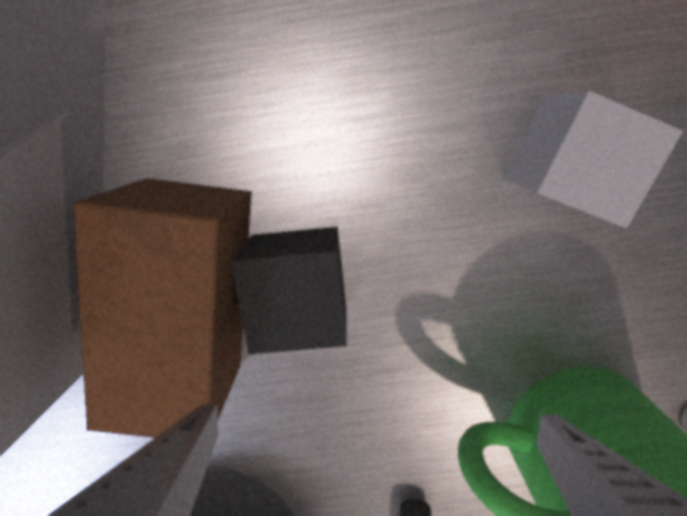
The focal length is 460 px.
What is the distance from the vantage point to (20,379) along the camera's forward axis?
0.495 ft

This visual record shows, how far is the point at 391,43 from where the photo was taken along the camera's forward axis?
16.9 centimetres

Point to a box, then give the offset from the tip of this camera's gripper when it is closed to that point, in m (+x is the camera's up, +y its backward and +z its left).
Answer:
(159, 301), offset (0.027, -0.031, 0.066)

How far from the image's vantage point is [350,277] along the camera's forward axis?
19.7 cm

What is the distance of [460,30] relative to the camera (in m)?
0.168

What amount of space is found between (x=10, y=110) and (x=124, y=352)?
78mm

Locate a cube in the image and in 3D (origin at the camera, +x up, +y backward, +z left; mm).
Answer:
(291, 290), at (-12, -160, 18)

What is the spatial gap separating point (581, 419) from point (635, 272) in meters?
0.067

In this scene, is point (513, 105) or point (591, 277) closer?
point (513, 105)

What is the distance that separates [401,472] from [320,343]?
0.105 m

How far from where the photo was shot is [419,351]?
208 millimetres

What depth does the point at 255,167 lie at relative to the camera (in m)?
0.183

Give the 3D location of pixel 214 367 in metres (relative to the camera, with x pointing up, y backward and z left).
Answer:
(-0.037, -0.154, 0.044)

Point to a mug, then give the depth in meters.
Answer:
(592,411), 0.182 meters

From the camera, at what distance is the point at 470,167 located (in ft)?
0.599

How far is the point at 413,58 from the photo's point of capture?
17.1 centimetres

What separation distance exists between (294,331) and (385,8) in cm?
12.1

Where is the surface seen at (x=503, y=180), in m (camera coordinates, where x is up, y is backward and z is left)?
(0.031, -0.184, -0.065)

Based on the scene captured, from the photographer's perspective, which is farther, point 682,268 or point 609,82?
point 682,268

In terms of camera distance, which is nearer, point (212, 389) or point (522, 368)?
point (212, 389)
